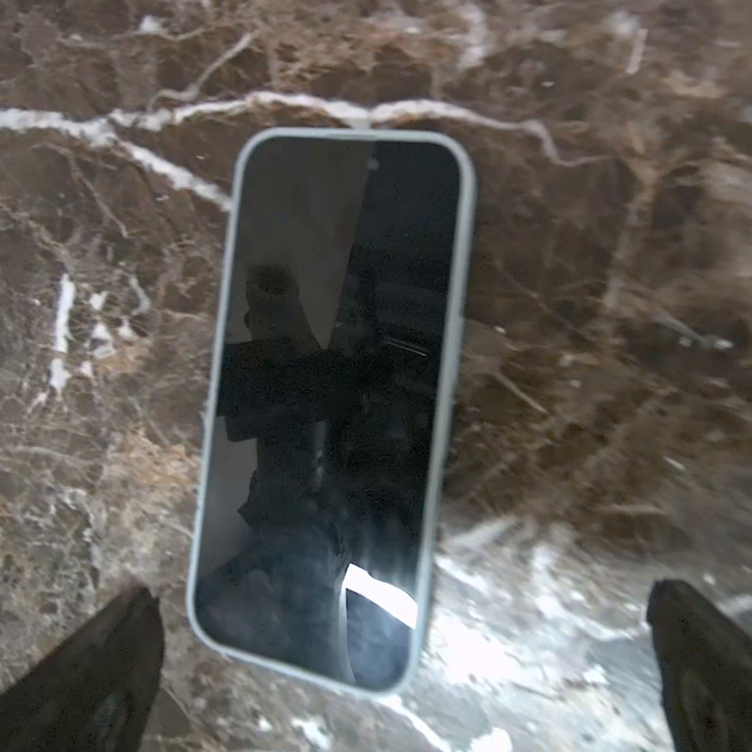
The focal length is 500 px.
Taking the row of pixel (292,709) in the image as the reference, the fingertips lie above it.
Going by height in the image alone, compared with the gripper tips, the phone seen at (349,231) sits higher.
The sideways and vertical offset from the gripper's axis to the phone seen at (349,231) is 0.7 inches to the left and 1.8 inches up.
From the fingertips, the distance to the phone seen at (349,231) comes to 3.7 inches.
